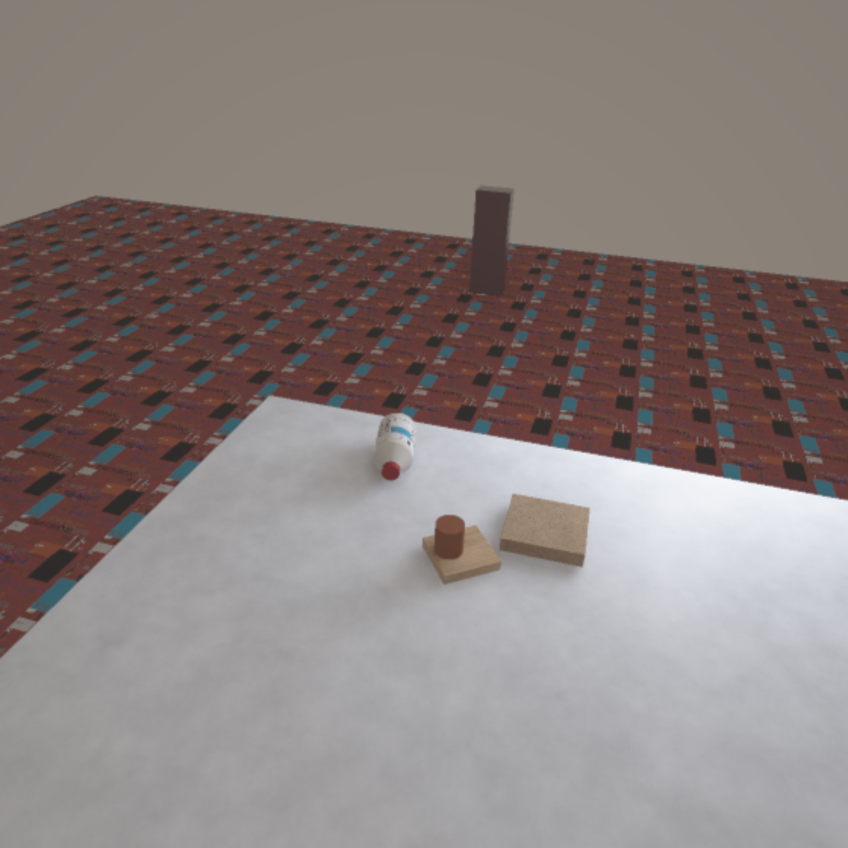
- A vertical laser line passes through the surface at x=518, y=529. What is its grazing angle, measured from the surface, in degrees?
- 90°
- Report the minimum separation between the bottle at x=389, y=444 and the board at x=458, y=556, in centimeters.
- 14 centimeters
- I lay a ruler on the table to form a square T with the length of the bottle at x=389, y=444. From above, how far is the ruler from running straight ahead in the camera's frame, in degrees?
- 87°
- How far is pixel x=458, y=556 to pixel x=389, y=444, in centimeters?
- 25 centimeters
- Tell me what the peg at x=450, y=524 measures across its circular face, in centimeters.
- 4 centimeters
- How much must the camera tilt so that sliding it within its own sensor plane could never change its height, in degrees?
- 58°
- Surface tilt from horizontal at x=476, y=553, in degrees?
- 0°
